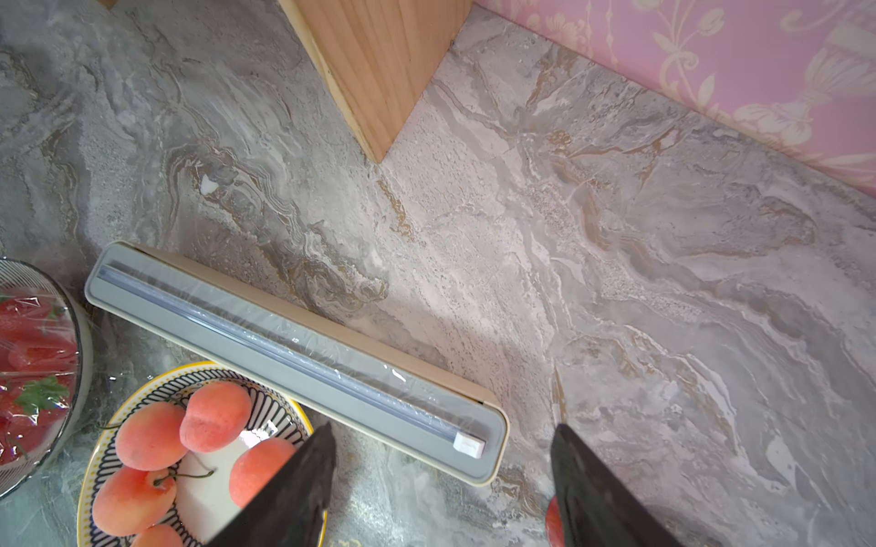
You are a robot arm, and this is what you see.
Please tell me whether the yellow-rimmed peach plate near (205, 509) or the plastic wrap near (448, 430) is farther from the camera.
The yellow-rimmed peach plate.
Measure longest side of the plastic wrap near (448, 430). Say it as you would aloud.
Thirty-five centimetres.
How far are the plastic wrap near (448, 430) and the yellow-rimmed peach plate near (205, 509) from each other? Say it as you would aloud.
Twenty-four centimetres.
